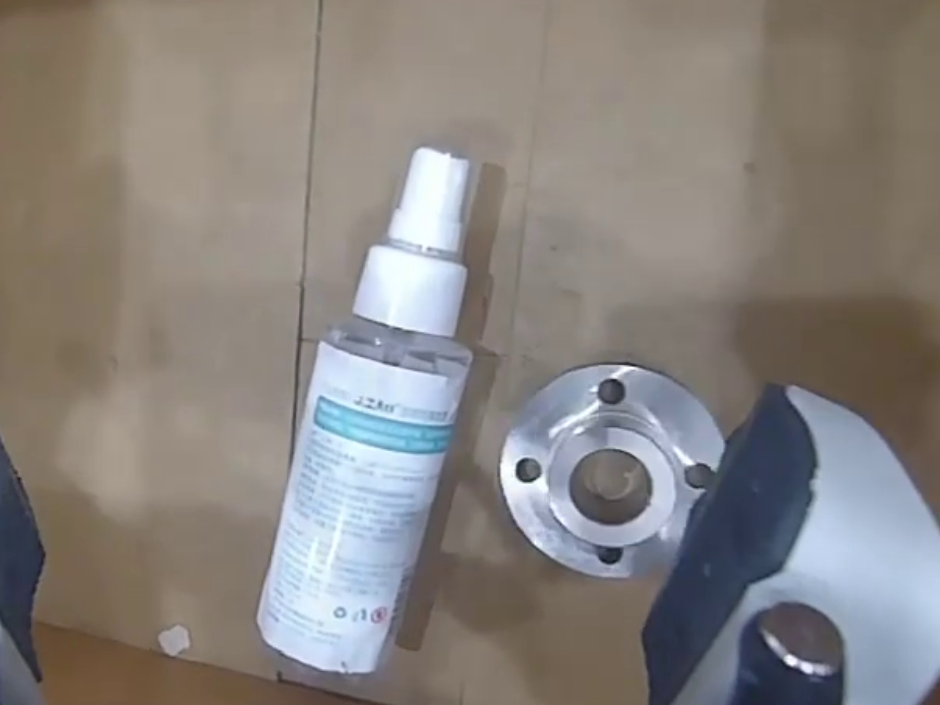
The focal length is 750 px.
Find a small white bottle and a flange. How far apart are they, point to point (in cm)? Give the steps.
Small white bottle: at (388, 373), depth ≈ 17.6 cm
Flange: at (610, 459), depth ≈ 17.6 cm
Gap across the image ≈ 5.6 cm
Depth gap = 17.6 - 17.6 = 0.0 cm
Straight-line distance = sqrt(gap across the image^2 + depth gap^2) = sqrt(5.6^2 + 0.0^2) = 5.6 cm
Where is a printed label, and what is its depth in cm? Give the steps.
Position in the image: (374, 435)
Edges: (322, 670), (390, 367)
Span in the image = sqrt((390 - 322)^2 + (670 - 367)^2) = 311 px
Physical span ≈ 8.0 cm
Depth = focal length * physical span / span in the image = 750 * 8.0 / 311 = 19.3 cm
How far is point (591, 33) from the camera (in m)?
0.180
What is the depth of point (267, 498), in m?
0.227
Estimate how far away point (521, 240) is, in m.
0.192
